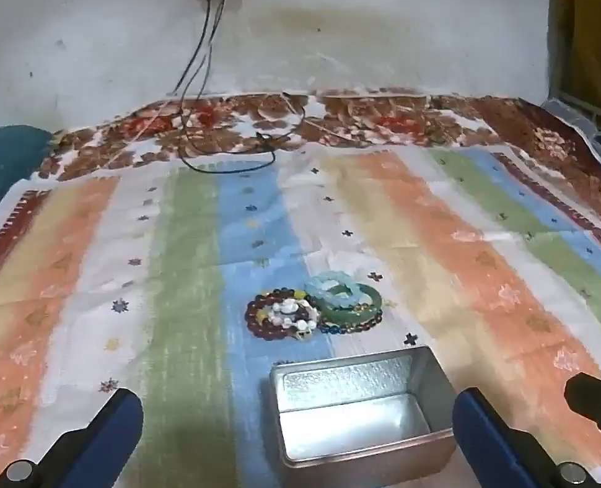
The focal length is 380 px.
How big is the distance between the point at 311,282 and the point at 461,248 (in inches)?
9.88

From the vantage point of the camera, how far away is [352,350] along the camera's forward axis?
39.2cm

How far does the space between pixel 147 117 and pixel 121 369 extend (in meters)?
0.84

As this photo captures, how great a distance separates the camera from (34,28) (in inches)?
31.04

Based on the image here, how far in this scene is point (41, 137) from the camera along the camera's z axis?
86.8cm

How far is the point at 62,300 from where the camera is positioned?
0.44 meters

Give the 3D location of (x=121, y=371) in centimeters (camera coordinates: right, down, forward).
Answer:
(-19.0, 13.0, 35.3)

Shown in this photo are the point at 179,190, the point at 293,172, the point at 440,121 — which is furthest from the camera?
the point at 440,121

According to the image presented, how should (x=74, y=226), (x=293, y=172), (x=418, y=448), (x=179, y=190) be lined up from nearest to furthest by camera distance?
1. (x=418, y=448)
2. (x=74, y=226)
3. (x=179, y=190)
4. (x=293, y=172)

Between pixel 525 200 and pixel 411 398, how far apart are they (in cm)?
60.8

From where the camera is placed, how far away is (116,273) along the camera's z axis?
0.50 metres

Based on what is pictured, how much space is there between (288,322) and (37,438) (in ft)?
1.00

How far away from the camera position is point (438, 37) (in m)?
1.05

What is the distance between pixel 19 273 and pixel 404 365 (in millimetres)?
582

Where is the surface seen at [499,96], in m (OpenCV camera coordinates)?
(0.708, -0.547, 1.165)

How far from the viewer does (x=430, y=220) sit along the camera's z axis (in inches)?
24.57

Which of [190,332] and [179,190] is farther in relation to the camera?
[179,190]

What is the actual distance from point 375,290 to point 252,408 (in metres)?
0.22

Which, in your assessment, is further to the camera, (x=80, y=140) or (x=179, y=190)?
(x=80, y=140)

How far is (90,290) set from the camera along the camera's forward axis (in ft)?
1.51

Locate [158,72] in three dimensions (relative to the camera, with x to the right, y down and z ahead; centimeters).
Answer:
(-40.3, -50.6, 97.2)

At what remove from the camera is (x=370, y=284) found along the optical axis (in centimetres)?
47.8

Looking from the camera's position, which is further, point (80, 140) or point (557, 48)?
point (557, 48)
